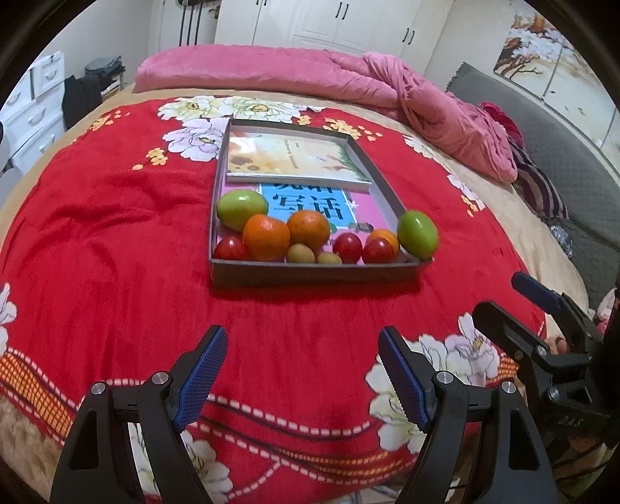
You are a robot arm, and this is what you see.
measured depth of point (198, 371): 80 millimeters
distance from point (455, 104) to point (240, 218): 768 millimeters
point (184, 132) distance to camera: 316 millimeters
